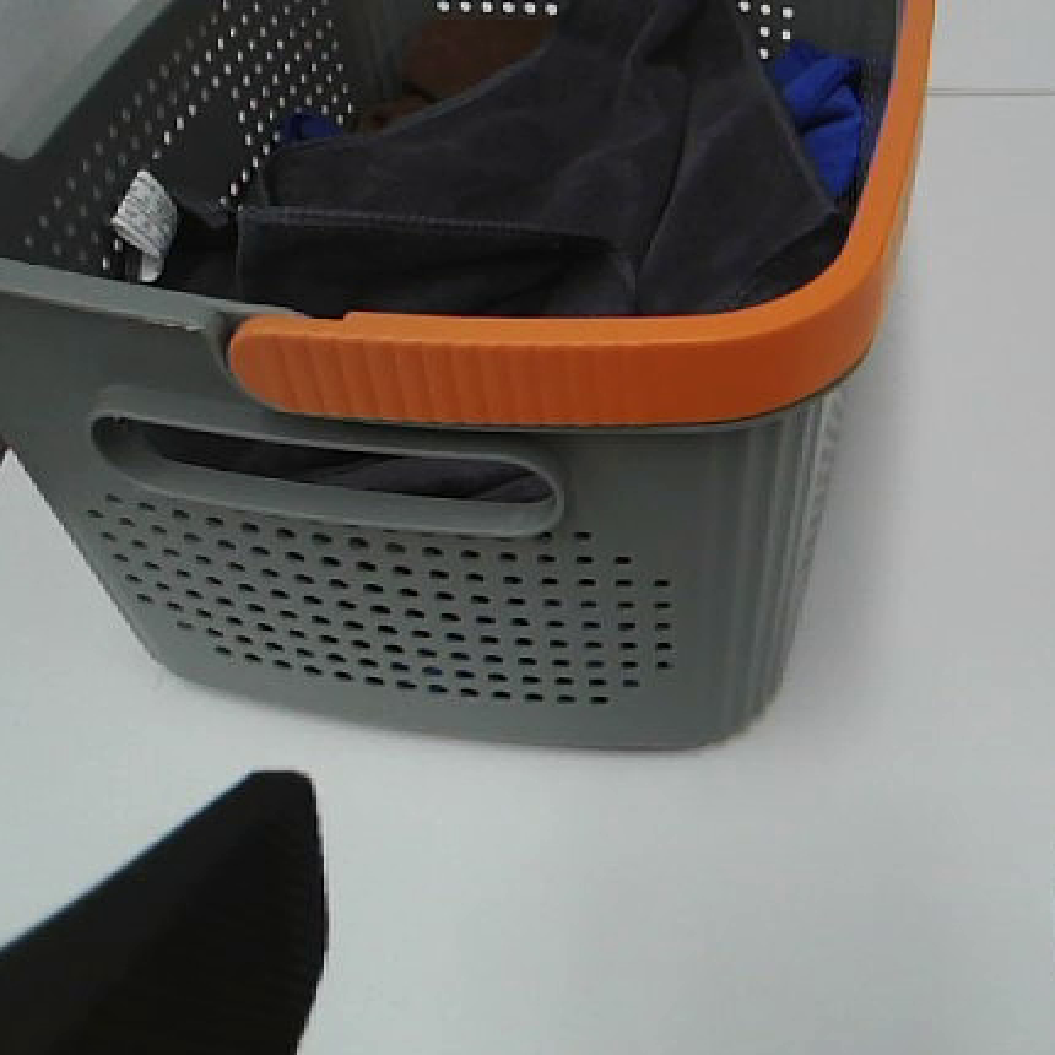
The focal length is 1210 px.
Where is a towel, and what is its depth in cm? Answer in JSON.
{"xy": [553, 172], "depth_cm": 53.8}
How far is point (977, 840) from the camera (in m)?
0.392
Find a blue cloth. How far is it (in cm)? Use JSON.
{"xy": [825, 111], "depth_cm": 51.5}
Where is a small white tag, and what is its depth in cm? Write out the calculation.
Pixel: (145, 219)
Edges: (117, 240), (175, 212)
Size in pixels = sqrt((175 - 117)^2 + (240 - 212)^2) = 64 px
Real size ≈ 2.3 cm
Depth = focal length * real size / size in pixels = 1210 * 2.3 / 64 = 43.5 cm
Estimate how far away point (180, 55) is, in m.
0.444
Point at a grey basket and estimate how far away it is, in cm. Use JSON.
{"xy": [479, 617], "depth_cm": 34.8}
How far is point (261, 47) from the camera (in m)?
0.496
